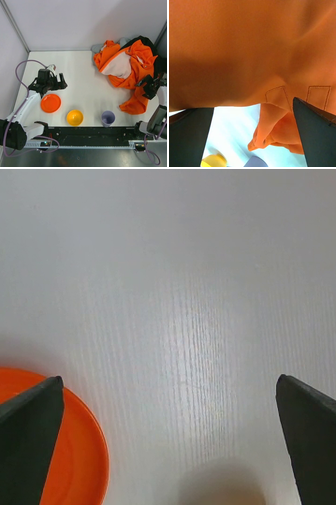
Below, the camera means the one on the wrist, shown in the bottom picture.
### right shift needed to reach the orange plate at 84,468? Write 1 for yes and 0 for no.
0

